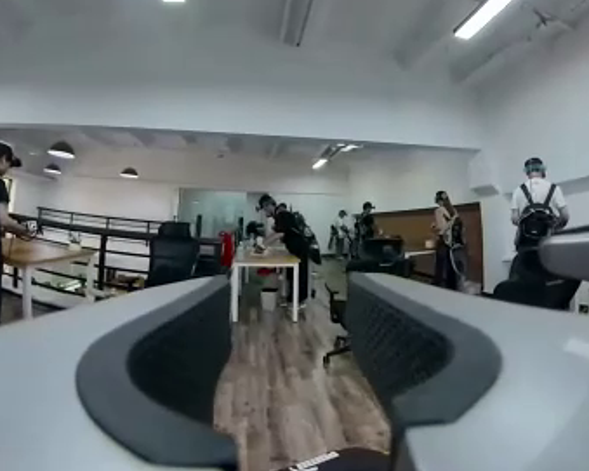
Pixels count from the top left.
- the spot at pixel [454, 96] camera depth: 3.31 metres
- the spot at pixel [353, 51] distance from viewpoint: 3.02 metres
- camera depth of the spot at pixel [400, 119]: 3.17 metres
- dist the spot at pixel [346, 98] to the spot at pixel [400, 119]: 0.82 metres
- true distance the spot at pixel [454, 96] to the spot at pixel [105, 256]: 5.32 metres
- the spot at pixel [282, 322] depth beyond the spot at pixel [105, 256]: 0.66 metres
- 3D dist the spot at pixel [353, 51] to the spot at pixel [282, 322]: 3.81 metres
